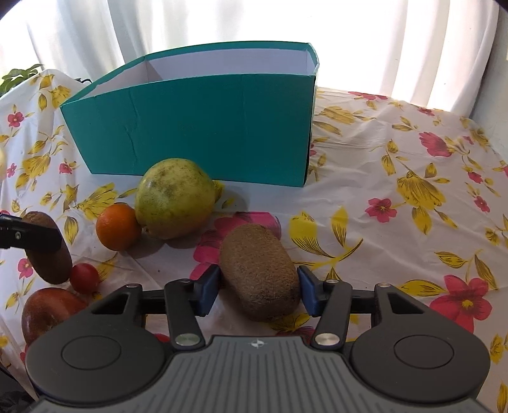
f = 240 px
### Which is the wider of the two in real life, the yellow fruit at (175, 195) or the cherry tomato at (85, 280)?
[A] the yellow fruit [B] the cherry tomato
[A] the yellow fruit

### Does the gripped kiwi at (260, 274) measure over 2 centimeters across?
[A] No [B] Yes
[B] Yes

### From the camera's point of view, does the box at (231, 108) need to move closer or farther to get to the gripped kiwi?
[A] farther [B] closer
[B] closer

### To put the cherry tomato at (85, 280) where the box at (231, 108) is, should it go right or left in the photo?
[A] right [B] left
[A] right

### For reaching the cherry tomato at (85, 280), does the box at (231, 108) go up or down in the picture?
[A] up [B] down
[B] down

### Hey, the place where the yellow fruit at (175, 195) is: how would the floral cloth at (401, 201) have to move to get there, in the camera's left/right, up/down and forward/back?
[A] left: 20 centimeters, up: 0 centimeters, back: 5 centimeters [B] right: 20 centimeters, up: 0 centimeters, back: 5 centimeters
[A] left: 20 centimeters, up: 0 centimeters, back: 5 centimeters

### Taking the gripped kiwi as the fixed target, in which direction, right or left, must the floral cloth at (401, 201) travel within the frame?
[A] left [B] right
[A] left

### To get to the box at (231, 108), what vertical direction in the photo does the gripped kiwi need to move in?
[A] up [B] down
[A] up

